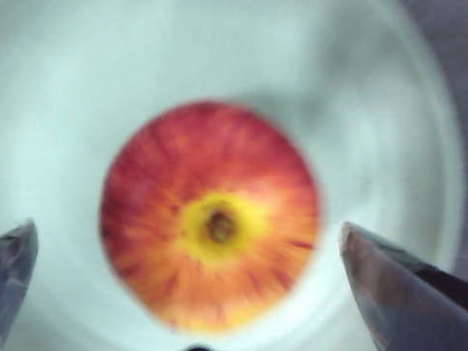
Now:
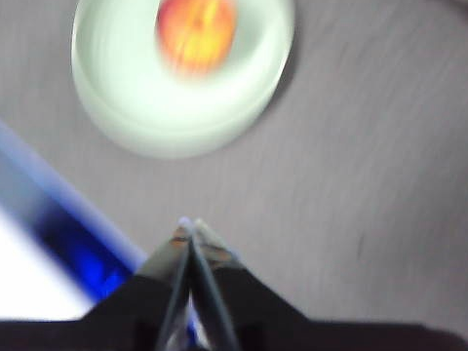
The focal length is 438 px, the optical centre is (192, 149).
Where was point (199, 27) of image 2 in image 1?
[237, 258]
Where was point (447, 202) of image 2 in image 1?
out of view
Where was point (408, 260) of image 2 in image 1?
out of view
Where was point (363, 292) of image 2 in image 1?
out of view
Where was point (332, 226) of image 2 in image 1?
out of view
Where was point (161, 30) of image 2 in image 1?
[124, 250]
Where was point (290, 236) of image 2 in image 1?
out of view
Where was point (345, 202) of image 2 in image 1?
out of view
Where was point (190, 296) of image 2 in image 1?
on the gripper
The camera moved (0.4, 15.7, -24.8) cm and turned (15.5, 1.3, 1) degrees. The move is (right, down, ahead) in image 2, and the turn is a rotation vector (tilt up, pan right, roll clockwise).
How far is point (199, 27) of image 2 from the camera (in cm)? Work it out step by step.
Same point in image 1: (237, 258)
Lens distortion: small
With the camera's turn undone = (237, 258) rotated by (-15.5, -1.3, -1) degrees = (235, 395)
Shift in y = 395 - 27 = 368 px
Pixels from centre = 395 - 149 = 246 px
Depth = (focal length * move down - pixels from centre * move ahead) / shift = (438 * 15.7 - 246 * (-24.8)) / 368 = (6876.6 - (-6100.8)) / 368 = 12977.4 / 368 = 35.3 cm
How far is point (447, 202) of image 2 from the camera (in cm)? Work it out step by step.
Same point in image 1: out of view, so can't triangulate
Estimated depth: about 36.9 cm
